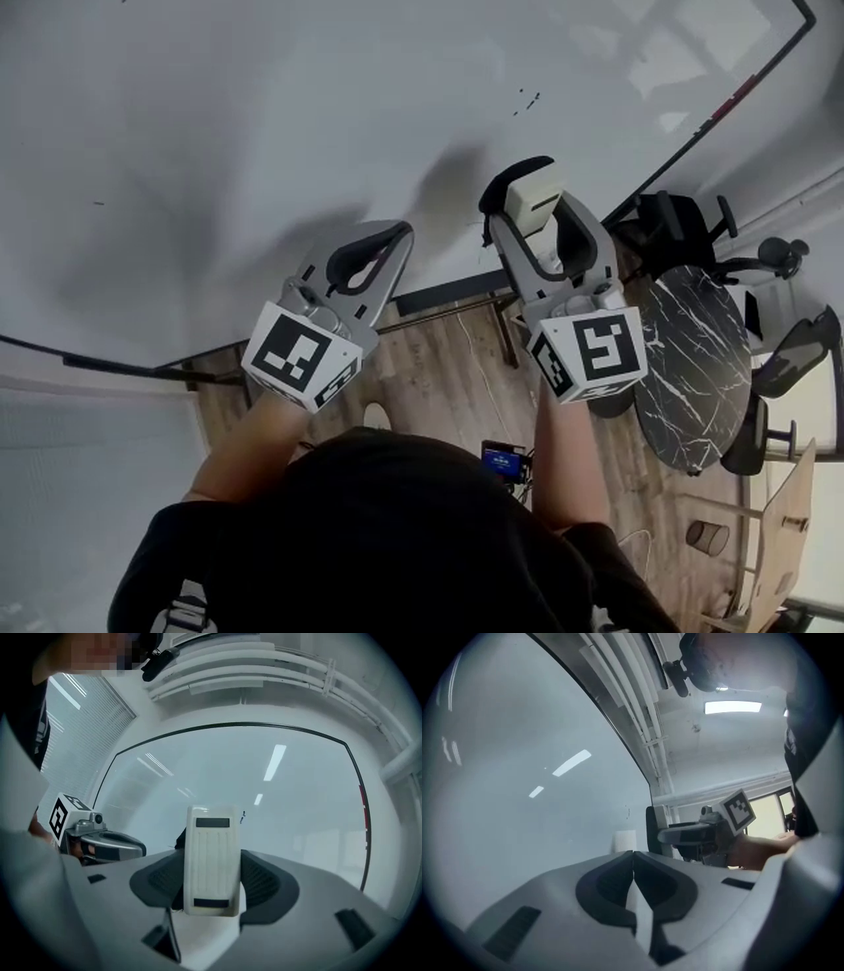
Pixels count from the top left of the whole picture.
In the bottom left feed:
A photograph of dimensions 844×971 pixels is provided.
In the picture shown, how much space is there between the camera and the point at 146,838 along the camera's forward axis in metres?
0.218

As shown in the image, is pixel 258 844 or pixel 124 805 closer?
pixel 258 844

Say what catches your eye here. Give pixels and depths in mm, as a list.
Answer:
- whiteboard (290, 781): 174 mm
- eraser (211, 854): 80 mm

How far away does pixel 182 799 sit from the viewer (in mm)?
226

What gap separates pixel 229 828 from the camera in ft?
0.280

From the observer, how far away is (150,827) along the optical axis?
0.226m

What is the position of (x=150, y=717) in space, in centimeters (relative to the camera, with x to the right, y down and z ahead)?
(-79.9, -109.3, 95.2)

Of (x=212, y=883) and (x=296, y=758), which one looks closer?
(x=212, y=883)

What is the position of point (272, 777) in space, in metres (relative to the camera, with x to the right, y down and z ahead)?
(0.128, -0.049, 0.187)

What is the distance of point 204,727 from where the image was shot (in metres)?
0.291

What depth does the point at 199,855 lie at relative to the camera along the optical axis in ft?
0.268

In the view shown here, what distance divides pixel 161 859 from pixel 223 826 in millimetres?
57

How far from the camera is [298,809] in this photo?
0.154 m

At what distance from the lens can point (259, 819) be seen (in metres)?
0.171

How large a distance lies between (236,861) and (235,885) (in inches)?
0.93

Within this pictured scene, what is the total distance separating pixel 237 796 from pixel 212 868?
0.145 m

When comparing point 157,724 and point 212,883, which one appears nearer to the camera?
point 212,883

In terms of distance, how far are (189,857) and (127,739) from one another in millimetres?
1365
